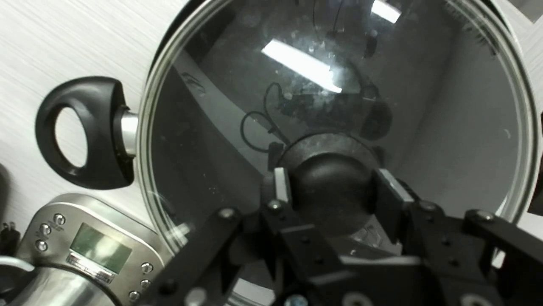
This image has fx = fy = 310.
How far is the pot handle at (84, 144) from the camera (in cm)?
22.2
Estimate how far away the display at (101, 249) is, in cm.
33.8
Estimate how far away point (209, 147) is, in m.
0.212
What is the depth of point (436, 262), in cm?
8.9
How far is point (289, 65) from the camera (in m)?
0.188
